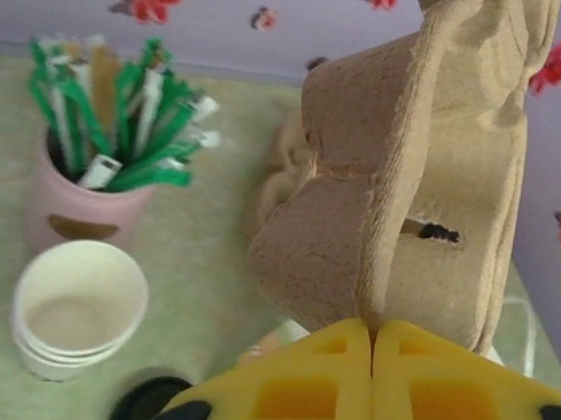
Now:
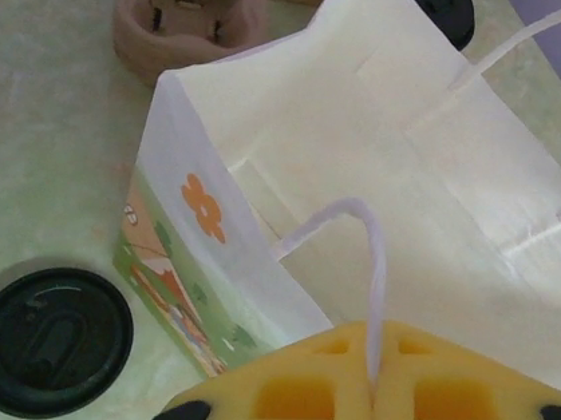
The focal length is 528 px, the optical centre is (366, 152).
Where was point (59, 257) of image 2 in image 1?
[171, 370]
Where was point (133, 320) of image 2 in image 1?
out of view
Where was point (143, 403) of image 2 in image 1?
out of view
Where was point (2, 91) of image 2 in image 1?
[162, 247]
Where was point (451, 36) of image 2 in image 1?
hidden
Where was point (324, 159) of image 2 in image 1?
hidden
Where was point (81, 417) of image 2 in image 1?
out of view
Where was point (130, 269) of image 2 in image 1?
hidden
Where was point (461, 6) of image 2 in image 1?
hidden
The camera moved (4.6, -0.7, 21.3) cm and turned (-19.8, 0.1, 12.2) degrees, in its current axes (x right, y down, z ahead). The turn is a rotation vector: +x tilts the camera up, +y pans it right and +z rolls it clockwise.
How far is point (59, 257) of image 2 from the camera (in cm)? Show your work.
In image 1: (171, 370)
Lens distortion: small
With the camera's turn undone = (171, 370) rotated by (19.8, -0.1, -12.2) degrees = (214, 210)
Shift in x = 214 − 59 = 155 px
Pixels from centre = 214 − 366 = -152 px
Depth = (focal length × move right − pixels from centre × move ahead) ÷ shift = (528 × 4.6 − (-152) × 21.3) ÷ 155 = (2428.8 − (-3237.6)) ÷ 155 = 5666.4 ÷ 155 = 36.6 cm
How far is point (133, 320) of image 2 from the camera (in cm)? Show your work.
In image 1: out of view, so can't triangulate
Estimated depth ≈ 36.3 cm
